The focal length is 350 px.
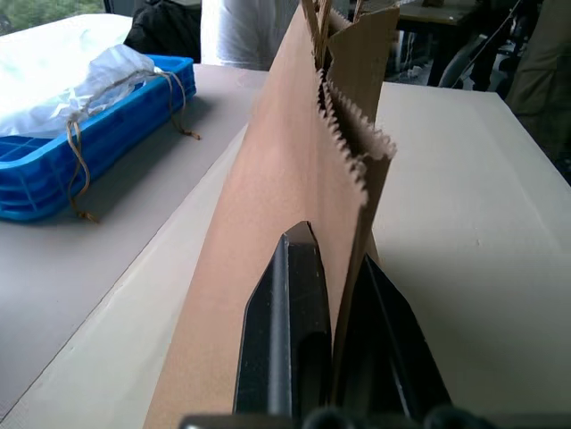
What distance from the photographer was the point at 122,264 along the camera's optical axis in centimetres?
27.2

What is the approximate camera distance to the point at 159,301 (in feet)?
0.80

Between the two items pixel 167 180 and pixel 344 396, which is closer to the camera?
pixel 344 396

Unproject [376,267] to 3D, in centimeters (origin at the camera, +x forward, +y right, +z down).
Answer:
(7.4, 1.9, 1.1)

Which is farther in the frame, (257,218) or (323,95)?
(257,218)

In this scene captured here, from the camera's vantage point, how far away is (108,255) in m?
0.28

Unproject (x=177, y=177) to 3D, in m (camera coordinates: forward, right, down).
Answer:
(0.370, -0.114, -0.042)

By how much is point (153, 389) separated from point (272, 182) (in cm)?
14.1

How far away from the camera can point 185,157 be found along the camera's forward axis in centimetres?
40.3

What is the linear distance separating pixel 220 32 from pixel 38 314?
0.79 metres

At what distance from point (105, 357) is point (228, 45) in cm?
80.7

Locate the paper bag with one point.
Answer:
(268, 241)

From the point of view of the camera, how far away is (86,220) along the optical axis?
1.023 feet

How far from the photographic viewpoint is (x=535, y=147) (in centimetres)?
43.5

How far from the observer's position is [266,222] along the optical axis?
12.7 cm

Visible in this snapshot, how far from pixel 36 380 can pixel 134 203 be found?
6.77 inches

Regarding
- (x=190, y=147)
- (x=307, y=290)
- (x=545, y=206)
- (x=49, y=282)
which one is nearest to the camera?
(x=307, y=290)

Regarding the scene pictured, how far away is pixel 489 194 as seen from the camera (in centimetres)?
34.7
